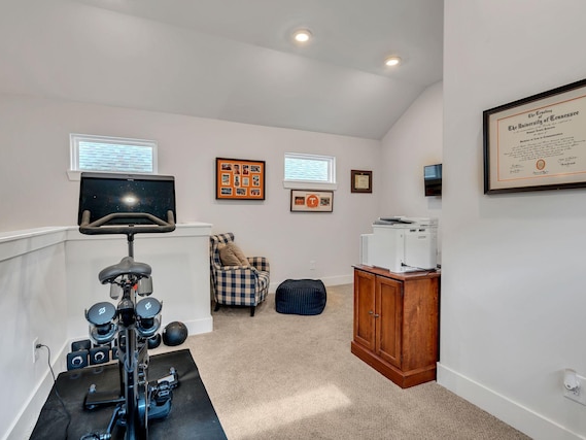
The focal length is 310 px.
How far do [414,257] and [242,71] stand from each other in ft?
9.27

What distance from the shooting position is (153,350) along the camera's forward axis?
103 inches

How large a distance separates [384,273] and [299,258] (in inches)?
99.6

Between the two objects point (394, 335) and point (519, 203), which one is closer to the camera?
point (519, 203)

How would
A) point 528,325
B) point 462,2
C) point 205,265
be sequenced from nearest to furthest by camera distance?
point 528,325 < point 462,2 < point 205,265

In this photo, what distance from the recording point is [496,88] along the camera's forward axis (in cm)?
178

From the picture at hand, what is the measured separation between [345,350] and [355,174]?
3124mm

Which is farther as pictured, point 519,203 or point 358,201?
point 358,201

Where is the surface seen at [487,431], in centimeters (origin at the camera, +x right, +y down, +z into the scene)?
(105, 114, 165)

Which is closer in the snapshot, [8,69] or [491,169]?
[491,169]

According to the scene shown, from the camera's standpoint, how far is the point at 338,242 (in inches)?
197

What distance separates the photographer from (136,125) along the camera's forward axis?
3703 mm

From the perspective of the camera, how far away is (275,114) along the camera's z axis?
4282mm

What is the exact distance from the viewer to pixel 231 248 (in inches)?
146

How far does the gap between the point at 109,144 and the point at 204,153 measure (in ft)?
3.58

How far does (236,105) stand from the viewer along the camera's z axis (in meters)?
3.99

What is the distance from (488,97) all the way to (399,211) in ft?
10.4

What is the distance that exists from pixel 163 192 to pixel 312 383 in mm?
1600

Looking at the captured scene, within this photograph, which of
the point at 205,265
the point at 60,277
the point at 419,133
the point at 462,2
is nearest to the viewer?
the point at 462,2

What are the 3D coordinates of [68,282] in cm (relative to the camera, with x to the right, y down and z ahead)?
(-186, 52, 254)

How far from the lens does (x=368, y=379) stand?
217 centimetres

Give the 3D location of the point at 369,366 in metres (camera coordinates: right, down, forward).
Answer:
(0.59, 1.13, 2.36)

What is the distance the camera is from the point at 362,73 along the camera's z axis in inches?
157
